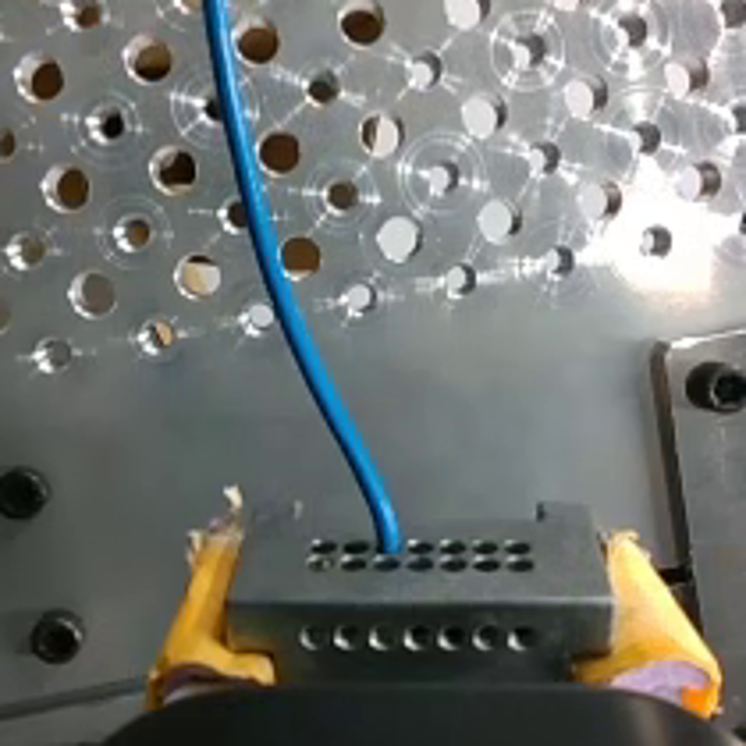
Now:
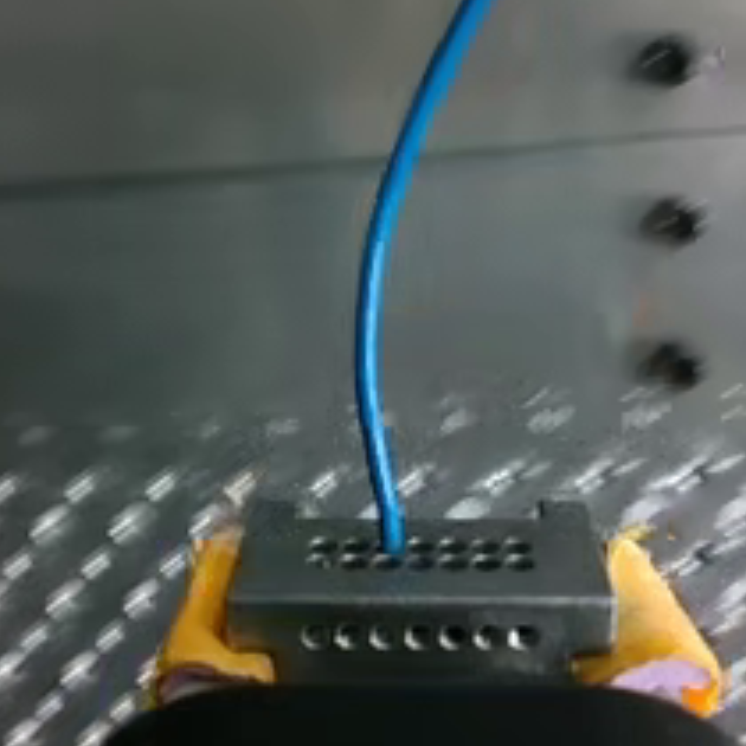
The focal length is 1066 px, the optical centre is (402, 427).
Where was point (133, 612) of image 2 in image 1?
out of view
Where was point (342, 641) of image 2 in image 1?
moved
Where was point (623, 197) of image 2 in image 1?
out of view
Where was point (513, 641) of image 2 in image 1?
moved
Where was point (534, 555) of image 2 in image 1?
on the gripper
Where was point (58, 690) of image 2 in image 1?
out of view
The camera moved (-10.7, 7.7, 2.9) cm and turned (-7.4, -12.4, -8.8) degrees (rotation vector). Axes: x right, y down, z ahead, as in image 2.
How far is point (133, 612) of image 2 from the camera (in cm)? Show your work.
Same point in image 1: out of view, so can't triangulate
Depth by eye ≈ 26.2 cm
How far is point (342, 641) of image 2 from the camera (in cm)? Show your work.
Same point in image 1: it moved, so can't triangulate
Depth by eye ≈ 11.1 cm
